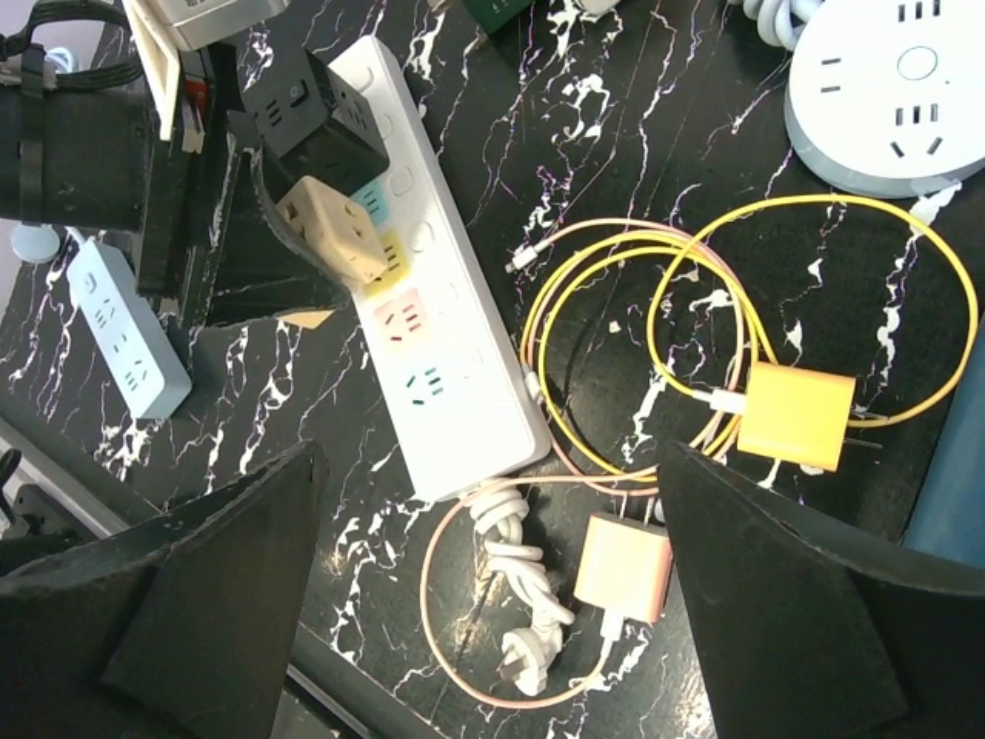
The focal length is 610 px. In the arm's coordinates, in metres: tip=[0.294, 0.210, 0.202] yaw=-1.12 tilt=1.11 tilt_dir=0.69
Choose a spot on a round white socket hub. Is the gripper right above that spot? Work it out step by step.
Round white socket hub: at (887, 73)
Spot straight below the gripper: (651, 470)
Offset right in the image: about 0.121 m
Offset up in the image: about 0.167 m
Image right, in the arm's axes = (cos(yaw), sin(yaw)) = (cos(-1.12), sin(-1.12)) = (0.436, -0.900)
Image up, in the arm's axes = (-sin(yaw), cos(yaw)) = (0.900, 0.436)
Move = offset right * image right + offset up * image up = 0.121 * (0.436, -0.900) + 0.167 * (0.900, 0.436) = (0.203, -0.036) m
Target = tip + move = (0.294, 0.210) + (0.203, -0.036) = (0.497, 0.174) m
Distance to move = sqrt(0.203^2 + (-0.036)^2) = 0.206 m
Lined up (within 0.02 m)? 0.206 >= 0.02, so no
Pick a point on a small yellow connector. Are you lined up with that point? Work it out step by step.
Small yellow connector: at (794, 419)
Spot straight below the gripper: (651, 470)
Offset right in the image: about 0.070 m
Offset up in the image: about 0.019 m
Image right, in the arm's axes = (cos(yaw), sin(yaw)) = (cos(-1.12), sin(-1.12)) = (0.436, -0.900)
Image up, in the arm's axes = (-sin(yaw), cos(yaw)) = (0.900, 0.436)
Move = offset right * image right + offset up * image up = 0.070 * (0.436, -0.900) + 0.019 * (0.900, 0.436) = (0.048, -0.055) m
Target = tip + move = (0.294, 0.210) + (0.048, -0.055) = (0.342, 0.155) m
Distance to move = sqrt(0.048^2 + (-0.055)^2) = 0.073 m
Lined up (within 0.02 m)? 0.073 >= 0.02, so no
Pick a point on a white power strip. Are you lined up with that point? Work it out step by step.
White power strip: at (148, 373)
Spot straight below the gripper: (651, 470)
Offset right in the image: about -0.368 m
Offset up in the image: about 0.079 m
Image right, in the arm's axes = (cos(yaw), sin(yaw)) = (cos(-1.12), sin(-1.12)) = (0.436, -0.900)
Image up, in the arm's axes = (-sin(yaw), cos(yaw)) = (0.900, 0.436)
Move = offset right * image right + offset up * image up = -0.368 * (0.436, -0.900) + 0.079 * (0.900, 0.436) = (-0.089, 0.366) m
Target = tip + move = (0.294, 0.210) + (-0.089, 0.366) = (0.205, 0.576) m
Distance to move = sqrt((-0.089)^2 + 0.366^2) = 0.377 m
Lined up (within 0.02 m)? 0.377 >= 0.02, so no
